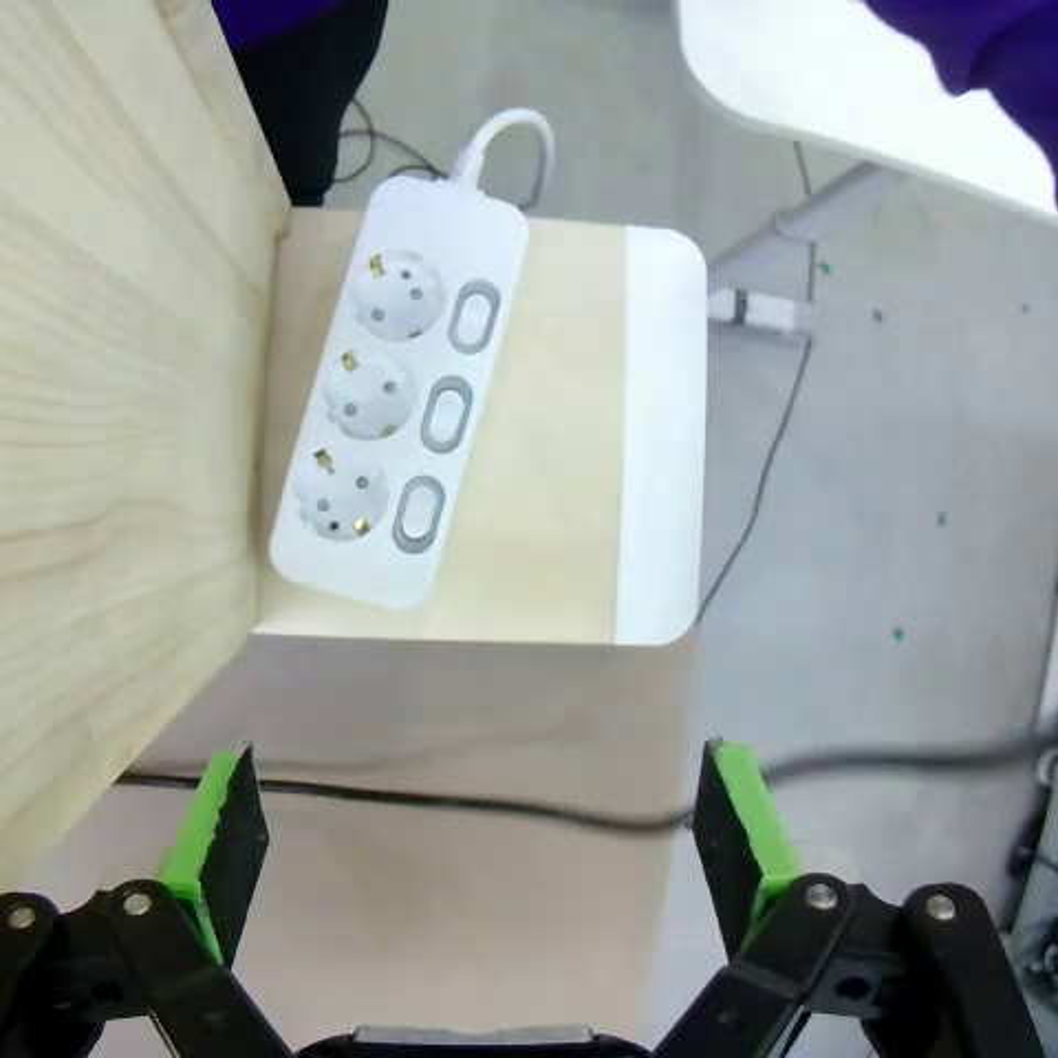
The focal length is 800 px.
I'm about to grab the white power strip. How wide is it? 2.7 inches.
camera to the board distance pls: 14.2 inches.
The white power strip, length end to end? 7.0 inches.
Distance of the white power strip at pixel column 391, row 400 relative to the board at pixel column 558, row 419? 3.4 inches.
